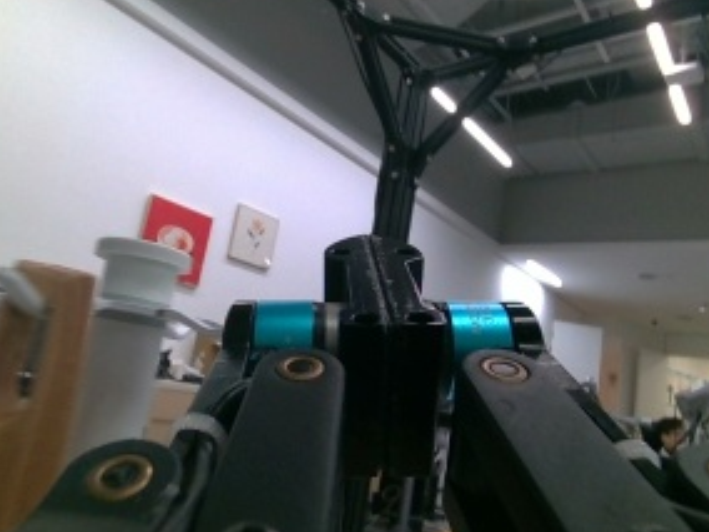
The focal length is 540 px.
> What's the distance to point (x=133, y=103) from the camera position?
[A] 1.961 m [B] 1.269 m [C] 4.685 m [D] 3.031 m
[D]
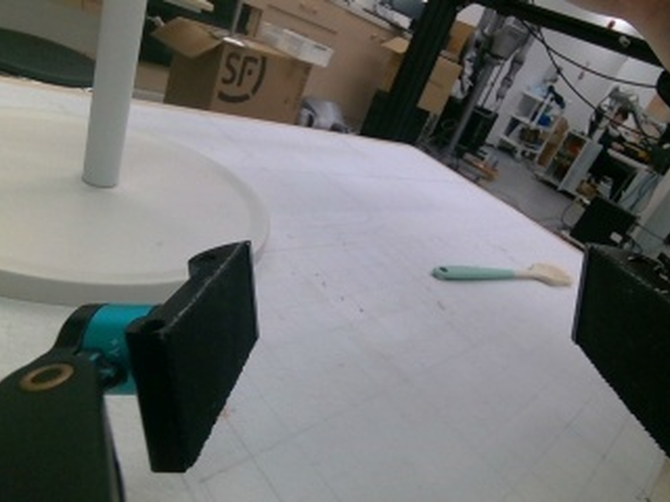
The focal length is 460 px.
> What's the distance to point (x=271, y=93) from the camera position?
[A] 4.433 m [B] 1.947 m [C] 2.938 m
[B]
